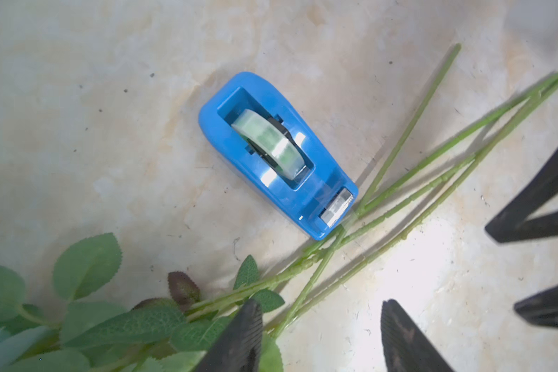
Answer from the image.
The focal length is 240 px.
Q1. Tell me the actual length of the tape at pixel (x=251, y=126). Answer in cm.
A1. 4.8 centimetres

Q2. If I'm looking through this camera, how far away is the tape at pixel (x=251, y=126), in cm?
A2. 13.7 centimetres

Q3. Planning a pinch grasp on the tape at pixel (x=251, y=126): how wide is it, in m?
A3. 0.015 metres

